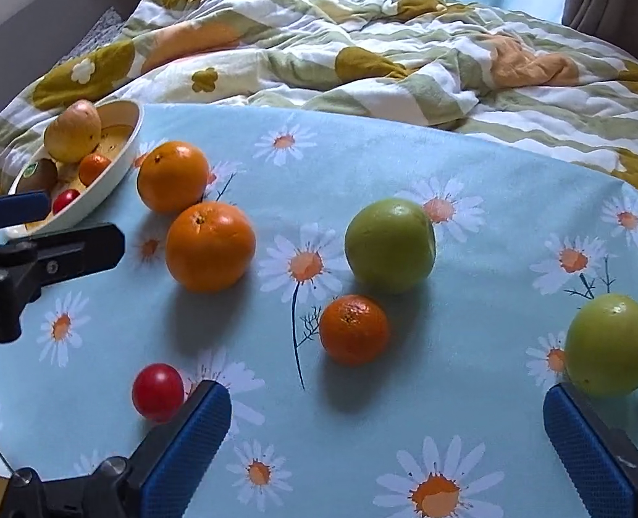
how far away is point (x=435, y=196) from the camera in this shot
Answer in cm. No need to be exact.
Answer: 26 cm or so.
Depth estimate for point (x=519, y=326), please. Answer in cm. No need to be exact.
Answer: I'd say 19 cm.
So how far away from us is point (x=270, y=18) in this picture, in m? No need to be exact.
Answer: Point (x=270, y=18) sits about 0.84 m away.
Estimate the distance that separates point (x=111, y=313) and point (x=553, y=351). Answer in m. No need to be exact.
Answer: It's about 0.29 m.
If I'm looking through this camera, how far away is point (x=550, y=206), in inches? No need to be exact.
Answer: Depth: 9 in.
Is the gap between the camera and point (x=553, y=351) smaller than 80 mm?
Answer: Nope.
